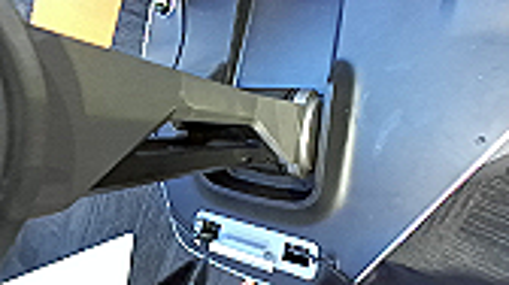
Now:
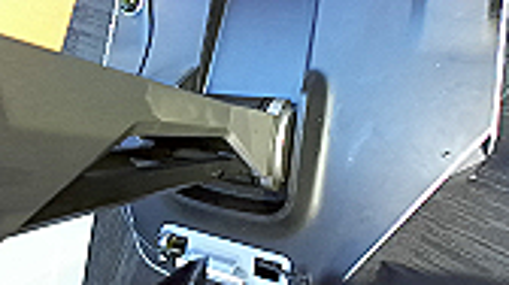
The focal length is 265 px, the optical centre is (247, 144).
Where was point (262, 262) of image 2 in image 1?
[291, 247]
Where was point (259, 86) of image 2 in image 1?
[286, 78]
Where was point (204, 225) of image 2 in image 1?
[236, 212]
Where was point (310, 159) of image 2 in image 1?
[337, 147]
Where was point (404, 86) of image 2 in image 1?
[435, 73]
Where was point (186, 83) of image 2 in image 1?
[216, 76]
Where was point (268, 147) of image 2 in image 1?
[294, 135]
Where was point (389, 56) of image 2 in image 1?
[419, 42]
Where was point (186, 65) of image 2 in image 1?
[217, 59]
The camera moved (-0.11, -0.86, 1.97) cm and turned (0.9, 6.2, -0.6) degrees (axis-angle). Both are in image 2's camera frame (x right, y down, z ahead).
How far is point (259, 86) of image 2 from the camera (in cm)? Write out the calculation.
In image 1: (286, 78)
Lens distortion: small
Corrected for the turn = (286, 78) rotated by (-0.9, -6.2, 0.6) degrees = (258, 83)
Disparity in y = 83 - 86 = -3 px, too small to triangulate
Estimated depth ~ 44.9 cm
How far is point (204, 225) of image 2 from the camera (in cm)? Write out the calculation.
In image 1: (236, 212)
Lens distortion: small
Corrected for the turn = (236, 212) rotated by (-0.9, -6.2, 0.6) degrees = (206, 217)
Disparity in y = 217 - 225 = -8 px, too small to triangulate
Estimated depth ~ 42.7 cm
